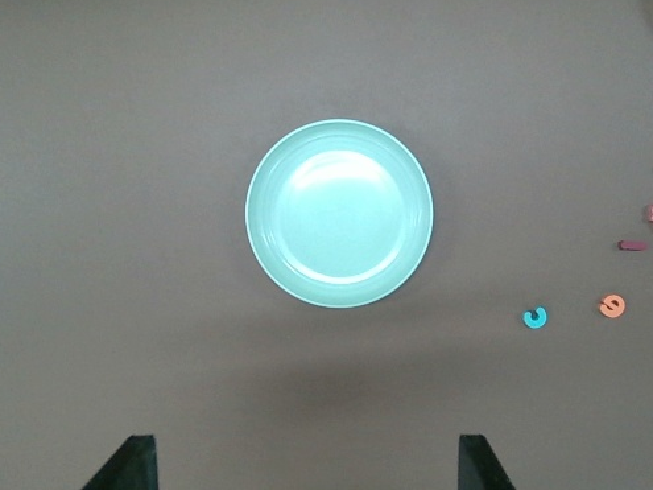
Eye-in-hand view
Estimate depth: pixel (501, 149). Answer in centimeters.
54.5 centimeters.
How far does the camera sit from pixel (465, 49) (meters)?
0.537 meters.
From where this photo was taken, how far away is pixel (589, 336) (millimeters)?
558 millimeters.
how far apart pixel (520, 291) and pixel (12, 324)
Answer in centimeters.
57.7 centimeters.
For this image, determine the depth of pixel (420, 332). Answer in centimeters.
56.7 centimeters.
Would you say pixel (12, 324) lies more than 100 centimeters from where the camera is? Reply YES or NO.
NO.
